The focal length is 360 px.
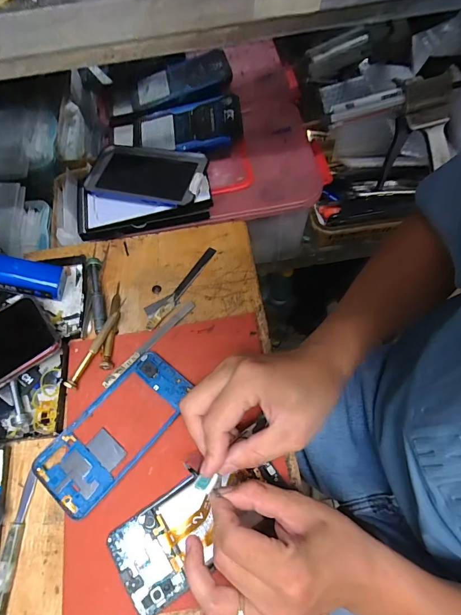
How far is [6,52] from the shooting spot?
0.276 metres

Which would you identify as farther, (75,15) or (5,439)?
(5,439)

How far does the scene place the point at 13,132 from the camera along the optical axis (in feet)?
2.223

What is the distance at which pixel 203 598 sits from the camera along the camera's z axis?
0.221 metres

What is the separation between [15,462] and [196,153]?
426 millimetres

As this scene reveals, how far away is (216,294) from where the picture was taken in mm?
413

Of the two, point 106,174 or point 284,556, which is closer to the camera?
point 284,556

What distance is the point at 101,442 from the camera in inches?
12.98

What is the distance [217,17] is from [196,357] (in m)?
0.276

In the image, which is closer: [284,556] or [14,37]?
[284,556]

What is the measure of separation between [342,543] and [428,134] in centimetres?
53.6

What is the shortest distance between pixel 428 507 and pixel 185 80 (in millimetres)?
610

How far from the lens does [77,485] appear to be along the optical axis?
1.020ft

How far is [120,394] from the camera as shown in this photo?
35.2cm

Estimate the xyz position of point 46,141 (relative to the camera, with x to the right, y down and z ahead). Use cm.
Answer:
(-34.4, -29.7, 69.1)

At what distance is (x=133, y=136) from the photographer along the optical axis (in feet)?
1.896

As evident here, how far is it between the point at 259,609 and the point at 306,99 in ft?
2.210

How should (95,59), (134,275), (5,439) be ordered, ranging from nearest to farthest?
(95,59), (5,439), (134,275)

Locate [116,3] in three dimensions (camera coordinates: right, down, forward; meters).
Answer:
(-0.079, -0.203, 0.266)

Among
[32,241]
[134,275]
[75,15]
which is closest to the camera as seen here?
[75,15]

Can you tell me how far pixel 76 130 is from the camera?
57.9cm

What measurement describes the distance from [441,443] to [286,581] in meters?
0.188

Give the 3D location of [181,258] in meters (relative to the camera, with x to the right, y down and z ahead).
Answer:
(-0.061, -0.053, 0.440)
